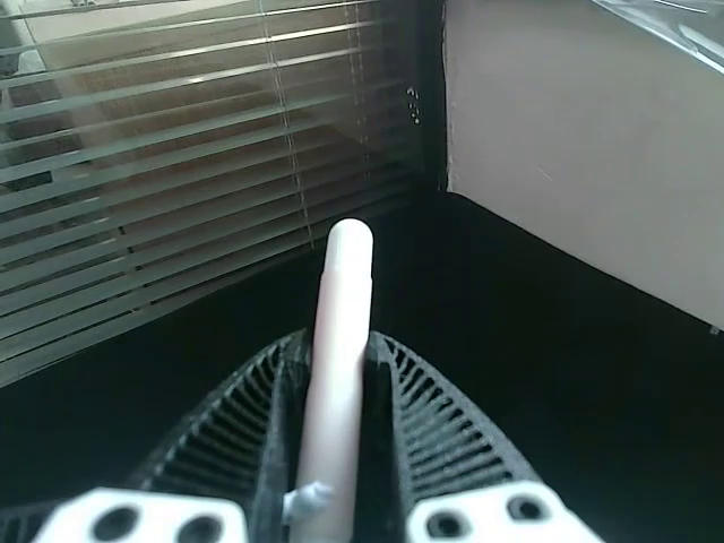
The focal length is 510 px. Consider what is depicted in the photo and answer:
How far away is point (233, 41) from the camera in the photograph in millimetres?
499

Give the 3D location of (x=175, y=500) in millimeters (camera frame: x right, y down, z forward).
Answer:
(-26, 34, 75)

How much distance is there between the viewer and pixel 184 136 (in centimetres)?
50.7

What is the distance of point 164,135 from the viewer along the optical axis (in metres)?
0.496

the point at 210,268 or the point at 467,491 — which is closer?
the point at 467,491

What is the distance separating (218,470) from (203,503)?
0.047 ft

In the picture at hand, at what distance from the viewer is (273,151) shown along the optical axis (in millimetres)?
567

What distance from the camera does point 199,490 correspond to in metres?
0.083

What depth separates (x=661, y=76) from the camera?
1.269 ft

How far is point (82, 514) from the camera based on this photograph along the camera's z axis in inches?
2.85

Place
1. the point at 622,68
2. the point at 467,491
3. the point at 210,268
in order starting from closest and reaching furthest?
the point at 467,491
the point at 622,68
the point at 210,268

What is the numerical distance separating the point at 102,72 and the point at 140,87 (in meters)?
0.033

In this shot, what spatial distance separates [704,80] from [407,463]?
396 mm

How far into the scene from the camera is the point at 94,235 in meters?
0.496

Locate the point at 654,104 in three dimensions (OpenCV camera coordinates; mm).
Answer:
(232, -126, 403)

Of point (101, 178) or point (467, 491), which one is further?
point (101, 178)

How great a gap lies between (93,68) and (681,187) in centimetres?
49.9
